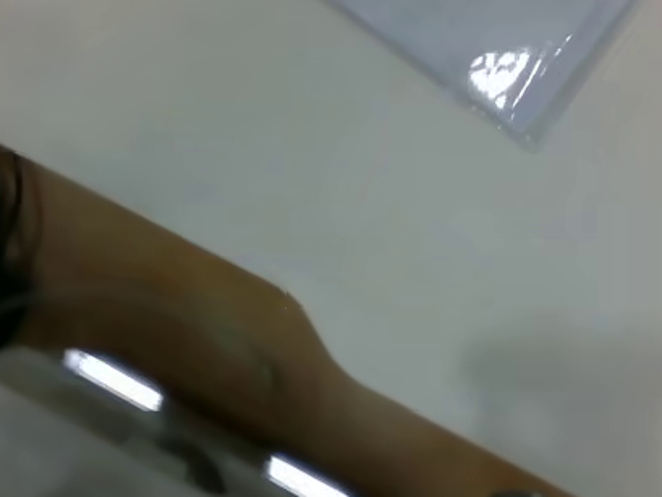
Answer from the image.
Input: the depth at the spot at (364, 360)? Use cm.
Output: It's about 50.9 centimeters away.
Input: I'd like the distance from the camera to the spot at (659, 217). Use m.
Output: Roughly 0.495 meters.
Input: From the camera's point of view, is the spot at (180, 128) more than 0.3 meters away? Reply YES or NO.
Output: YES
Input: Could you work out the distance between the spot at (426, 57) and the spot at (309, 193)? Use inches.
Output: That's roughly 3.6 inches.
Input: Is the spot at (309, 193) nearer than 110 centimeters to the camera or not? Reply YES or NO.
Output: YES
